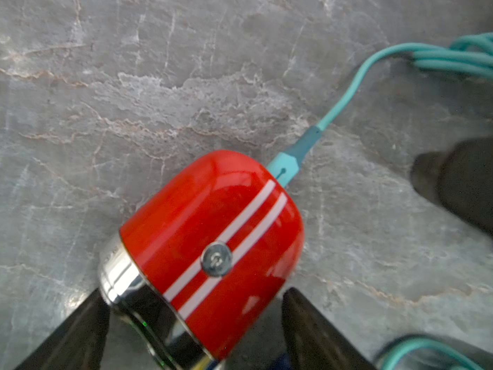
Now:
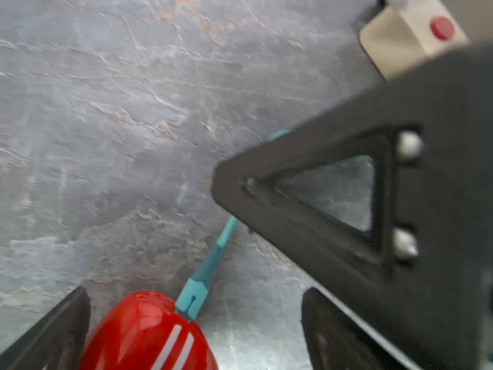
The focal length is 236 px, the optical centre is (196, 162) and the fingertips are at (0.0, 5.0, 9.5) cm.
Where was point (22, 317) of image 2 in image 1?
[125, 146]
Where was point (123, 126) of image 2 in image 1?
out of view
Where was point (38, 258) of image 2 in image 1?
[142, 95]
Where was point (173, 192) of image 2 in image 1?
[280, 63]
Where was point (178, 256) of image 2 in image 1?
[278, 128]
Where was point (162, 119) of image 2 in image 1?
out of view
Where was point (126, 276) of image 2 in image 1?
[225, 134]
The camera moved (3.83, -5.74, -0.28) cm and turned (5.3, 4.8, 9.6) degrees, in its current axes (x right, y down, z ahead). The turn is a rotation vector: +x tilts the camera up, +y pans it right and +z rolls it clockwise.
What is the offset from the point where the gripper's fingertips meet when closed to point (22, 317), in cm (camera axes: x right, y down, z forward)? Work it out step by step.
In image 1: (125, 146)
Lens distortion: small, but non-square pixels can throw off triangulation
Depth by eye ≈ 10.8 cm
Right of the camera ≈ -8.0 cm
Down from the camera ≈ 6.7 cm
From the fingertips = (right, down, depth) - fingertips = (-8.0, 6.7, 10.8) - (0.0, 5.0, 9.5) = (-8.0, 1.7, 1.3) cm
Would the fingertips close on that exact spot? no
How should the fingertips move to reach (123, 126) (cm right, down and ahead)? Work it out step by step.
In image 1: out of view, so can't triangulate
Depth by eye ≈ 13.4 cm
Right of the camera ≈ -4.2 cm
Down from the camera ≈ -1.9 cm
From the fingertips = (right, down, depth) - fingertips = (-4.2, -1.9, 13.4) - (0.0, 5.0, 9.5) = (-4.2, -6.9, 3.9) cm
Would the fingertips close on that exact spot? no
